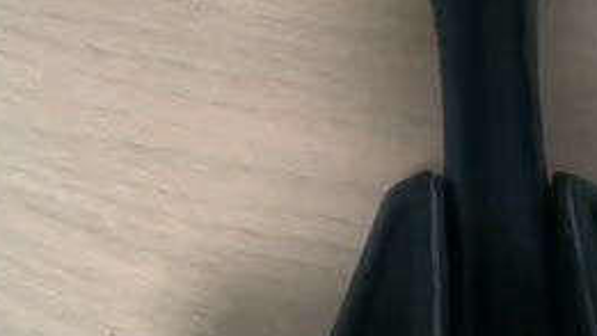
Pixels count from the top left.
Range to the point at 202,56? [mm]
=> Roughly 155 mm.
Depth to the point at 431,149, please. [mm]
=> Somewhere near 139 mm.
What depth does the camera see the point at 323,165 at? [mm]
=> Approximately 143 mm.
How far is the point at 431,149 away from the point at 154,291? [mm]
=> Roughly 58 mm in a straight line.
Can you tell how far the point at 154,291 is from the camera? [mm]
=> Close to 145 mm.
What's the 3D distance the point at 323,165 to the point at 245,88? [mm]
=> I get 22 mm.
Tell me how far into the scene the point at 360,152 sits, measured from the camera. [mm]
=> Around 142 mm.
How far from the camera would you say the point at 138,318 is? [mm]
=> The camera is 144 mm from the point at 138,318.
